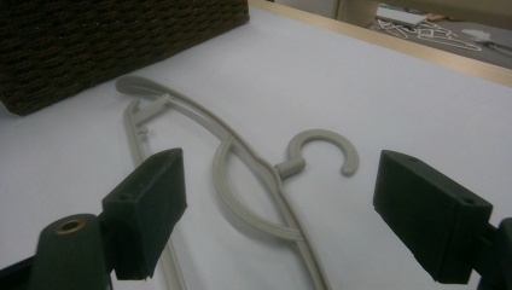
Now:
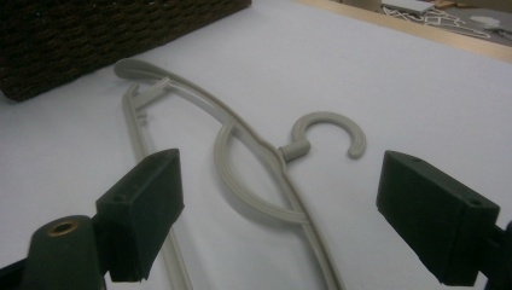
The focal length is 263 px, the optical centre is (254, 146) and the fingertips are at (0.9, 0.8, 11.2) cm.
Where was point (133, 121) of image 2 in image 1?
[134, 137]
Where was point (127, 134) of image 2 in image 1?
[128, 149]
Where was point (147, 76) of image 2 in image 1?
[148, 92]
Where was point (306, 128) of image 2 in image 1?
[301, 146]
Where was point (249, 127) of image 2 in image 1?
[246, 144]
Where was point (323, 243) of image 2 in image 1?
[317, 259]
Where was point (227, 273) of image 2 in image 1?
[225, 289]
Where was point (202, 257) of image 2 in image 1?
[200, 273]
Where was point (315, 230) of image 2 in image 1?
[309, 246]
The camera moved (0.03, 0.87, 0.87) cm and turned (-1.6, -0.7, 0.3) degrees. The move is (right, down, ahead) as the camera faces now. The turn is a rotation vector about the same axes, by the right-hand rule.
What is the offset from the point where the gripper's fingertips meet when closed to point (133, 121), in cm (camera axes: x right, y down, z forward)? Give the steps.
Same point in image 1: (134, 137)
Lens distortion: small
With the camera's turn undone = (134, 137) rotated by (1.6, 0.7, -0.3) degrees = (138, 130)
Disparity in y = 130 − 121 = 9 px, too small to triangulate
Estimated depth ≈ 25.6 cm
Right of the camera = (x − centre x) × depth ÷ focal length = (133 − 254) × 25.6 ÷ 263 = -11.8 cm
Down from the camera = (y − centre y) × depth ÷ focal length = (121 − 146) × 25.6 ÷ 263 = -2.4 cm
From the fingertips = (right, down, depth) − fingertips = (-11.8, -2.4, 25.6) − (0.9, 0.8, 11.2) = (-12.7, -3.2, 14.4) cm
Is that point where the fingertips would close? no
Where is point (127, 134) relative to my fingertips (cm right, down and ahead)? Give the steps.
Same point in image 1: (128, 149)
Lens distortion: small
With the camera's turn undone = (128, 149) rotated by (1.6, 0.7, -0.3) degrees = (132, 142)
Disparity in y = 142 − 134 = 8 px, too small to triangulate
Estimated depth ≈ 25.3 cm
Right of the camera = (x − centre x) × depth ÷ focal length = (127 − 254) × 25.3 ÷ 263 = -12.2 cm
Down from the camera = (y − centre y) × depth ÷ focal length = (134 − 146) × 25.3 ÷ 263 = -1.2 cm
From the fingertips = (right, down, depth) − fingertips = (-12.2, -1.2, 25.3) − (0.9, 0.8, 11.2) = (-13.1, -2.0, 14.1) cm
Is that point where the fingertips would close? no
